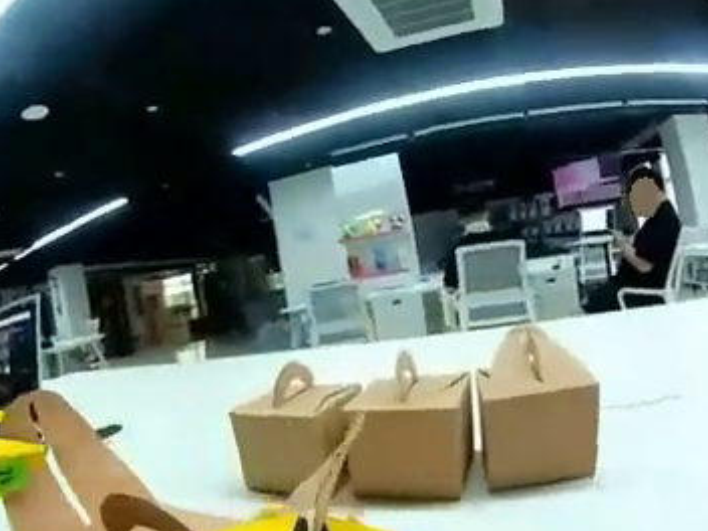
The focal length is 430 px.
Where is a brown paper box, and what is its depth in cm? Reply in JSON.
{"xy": [288, 431], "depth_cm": 35.7}
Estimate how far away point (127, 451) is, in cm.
55.8
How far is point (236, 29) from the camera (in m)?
2.174
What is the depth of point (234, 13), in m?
2.004
